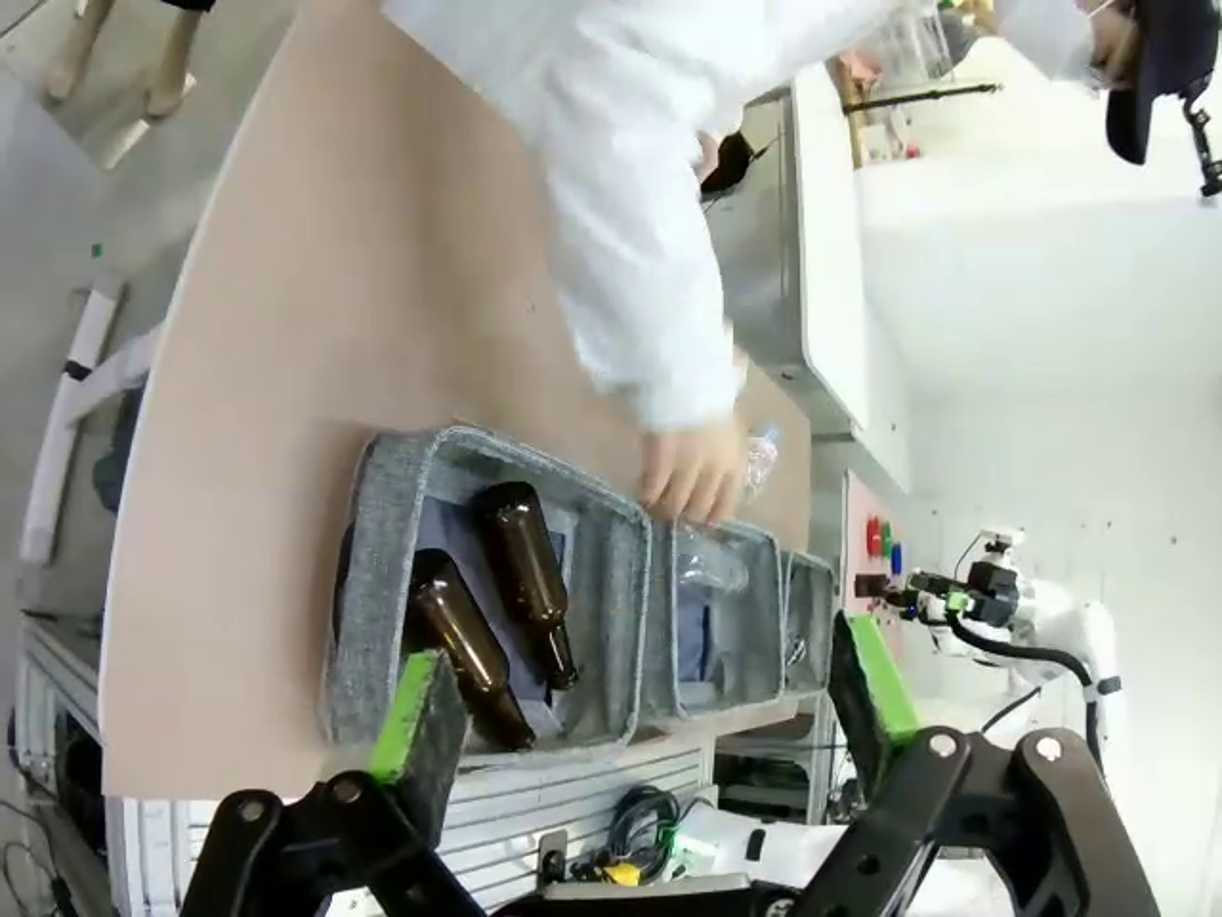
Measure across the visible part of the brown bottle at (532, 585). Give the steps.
Physical size ≈ 5.1 cm
Edge pixels: (502, 595), (562, 577)
Size in pixels = √((562 - 502)² + (595 - 577)²) = 63 px
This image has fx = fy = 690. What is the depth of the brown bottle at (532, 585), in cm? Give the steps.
Distance = focal length × physical size / size in pixels = 690 × 5.1 / 63 = 55.9 cm
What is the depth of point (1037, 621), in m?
0.910
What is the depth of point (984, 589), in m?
0.927
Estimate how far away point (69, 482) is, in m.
0.968
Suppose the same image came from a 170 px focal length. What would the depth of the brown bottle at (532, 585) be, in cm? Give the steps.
Distance = focal length × physical size / size in pixels = 170 × 5.1 / 63 = 13.8 cm
